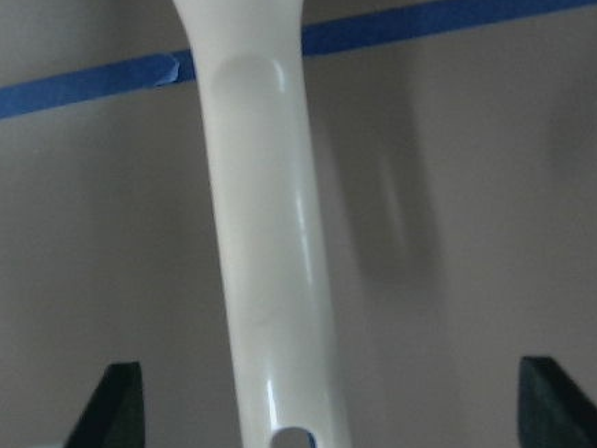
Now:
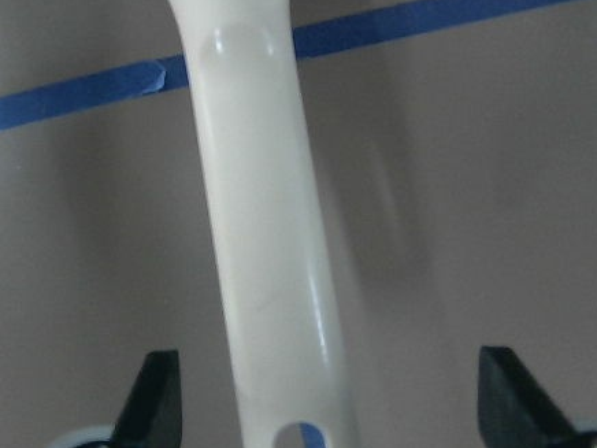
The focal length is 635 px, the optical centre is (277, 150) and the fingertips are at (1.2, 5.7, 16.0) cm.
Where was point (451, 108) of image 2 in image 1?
[459, 107]
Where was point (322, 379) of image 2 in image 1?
[317, 388]
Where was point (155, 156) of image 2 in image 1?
[167, 143]
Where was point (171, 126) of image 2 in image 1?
[185, 117]
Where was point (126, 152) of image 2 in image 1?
[140, 139]
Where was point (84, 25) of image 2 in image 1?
[101, 17]
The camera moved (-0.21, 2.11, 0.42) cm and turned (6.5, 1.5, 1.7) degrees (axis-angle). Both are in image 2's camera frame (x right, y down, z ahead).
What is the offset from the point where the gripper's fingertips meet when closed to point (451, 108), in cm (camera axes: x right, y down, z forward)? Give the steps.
In image 1: (459, 107)
Lens distortion: small
With the camera's turn undone = (459, 107) rotated by (-6.5, -1.5, -1.7) degrees = (441, 174)
Parallax in y = 174 - 108 = 66 px
Pixels from centre = 174 - 150 = 24 px
Depth = (focal length * move down - pixels from centre * move ahead) / parallax = (635 * 2.11 - 24 * 0.42) / 66 = (1339.85 - 10.08) / 66 = 1329.77 / 66 = 20.1 cm
Right of the camera = (x - centre x) * depth / focal length = (451 - 277) * 20.1 / 635 = 5.5 cm
Down from the camera = (y - centre y) * depth / focal length = (108 - 150) * 20.1 / 635 = -1.3 cm
Offset = (right, down, depth) - fingertips = (5.5, -1.3, 20.1) - (1.2, 5.7, 16.0) = (4.3, -7.0, 4.1) cm
Is that point where the fingertips would close? no
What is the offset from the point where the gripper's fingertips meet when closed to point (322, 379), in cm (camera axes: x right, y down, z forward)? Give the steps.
In image 1: (317, 388)
Lens distortion: small
With the camera's turn undone = (317, 388) rotated by (-6.5, -1.5, -1.7) degrees = (310, 473)
Parallax in y = 473 - 379 = 94 px
Pixels from centre = 473 - 150 = 323 px
Depth = (focal length * move down - pixels from centre * move ahead) / parallax = (635 * 2.11 - 323 * 0.42) / 94 = (1339.85 - 135.66) / 94 = 1204.19 / 94 = 12.8 cm
Right of the camera = (x - centre x) * depth / focal length = (322 - 277) * 12.8 / 635 = 0.9 cm
Down from the camera = (y - centre y) * depth / focal length = (379 - 150) * 12.8 / 635 = 4.6 cm
Offset = (right, down, depth) - fingertips = (0.9, 4.6, 12.8) - (1.2, 5.7, 16.0) = (-0.3, -1.1, -3.2) cm
Is that point where the fingertips would close? maybe
